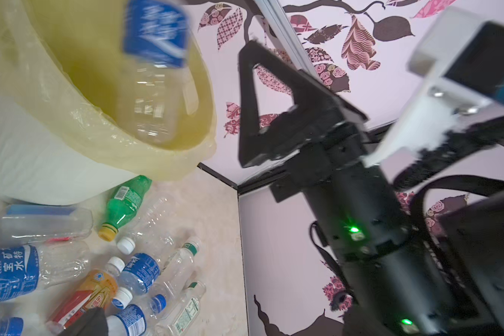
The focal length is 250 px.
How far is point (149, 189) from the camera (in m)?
0.621
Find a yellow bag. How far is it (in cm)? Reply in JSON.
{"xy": [36, 33], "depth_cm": 19.5}
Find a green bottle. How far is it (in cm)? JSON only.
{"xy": [124, 202], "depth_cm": 49.5}
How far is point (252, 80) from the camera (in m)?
0.176
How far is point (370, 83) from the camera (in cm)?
63.1
